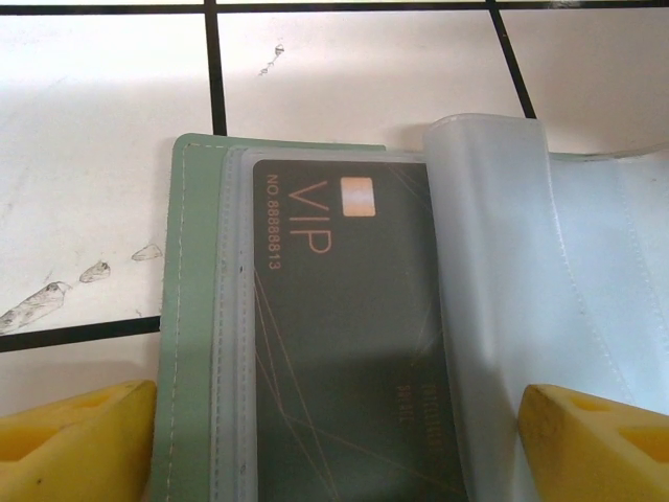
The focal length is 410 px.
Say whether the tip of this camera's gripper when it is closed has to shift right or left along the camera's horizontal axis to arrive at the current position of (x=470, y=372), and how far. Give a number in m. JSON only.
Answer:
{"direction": "right", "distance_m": 0.031}

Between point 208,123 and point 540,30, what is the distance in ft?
0.403

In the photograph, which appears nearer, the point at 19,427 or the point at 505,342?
the point at 19,427

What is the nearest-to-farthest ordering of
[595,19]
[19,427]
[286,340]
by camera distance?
[19,427] < [286,340] < [595,19]

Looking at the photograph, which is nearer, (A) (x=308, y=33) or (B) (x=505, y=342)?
(B) (x=505, y=342)

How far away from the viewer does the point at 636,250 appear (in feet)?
0.392

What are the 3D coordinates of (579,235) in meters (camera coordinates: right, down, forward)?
(0.070, -0.005, 0.117)

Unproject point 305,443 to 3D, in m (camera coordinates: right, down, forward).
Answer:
(-0.006, 0.041, 0.089)

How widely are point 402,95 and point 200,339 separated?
9.5 cm

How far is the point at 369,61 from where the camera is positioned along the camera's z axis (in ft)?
0.441

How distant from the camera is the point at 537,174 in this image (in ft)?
0.369

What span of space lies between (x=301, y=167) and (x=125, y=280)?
53 millimetres

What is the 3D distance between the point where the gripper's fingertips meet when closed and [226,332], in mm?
30

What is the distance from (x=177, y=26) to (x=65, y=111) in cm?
4.3

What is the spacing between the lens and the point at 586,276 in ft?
0.371

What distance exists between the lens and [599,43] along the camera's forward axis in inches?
5.89

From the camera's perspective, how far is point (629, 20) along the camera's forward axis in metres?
0.155

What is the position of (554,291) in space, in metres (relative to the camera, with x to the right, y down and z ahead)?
(0.058, 0.010, 0.107)

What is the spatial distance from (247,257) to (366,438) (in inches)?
1.96

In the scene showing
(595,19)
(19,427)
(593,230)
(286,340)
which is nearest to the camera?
(19,427)

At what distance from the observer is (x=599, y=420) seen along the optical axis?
0.072 m

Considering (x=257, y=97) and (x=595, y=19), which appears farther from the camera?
(x=595, y=19)

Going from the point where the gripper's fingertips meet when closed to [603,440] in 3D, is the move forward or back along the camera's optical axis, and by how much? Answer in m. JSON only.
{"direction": "back", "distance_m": 0.027}

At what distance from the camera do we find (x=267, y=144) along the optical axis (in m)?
0.118

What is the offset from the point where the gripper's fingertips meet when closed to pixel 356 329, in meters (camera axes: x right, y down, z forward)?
(0.004, -0.016, 0.005)

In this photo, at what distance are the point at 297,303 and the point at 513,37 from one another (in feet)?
0.407

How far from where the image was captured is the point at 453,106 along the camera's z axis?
13.3 centimetres
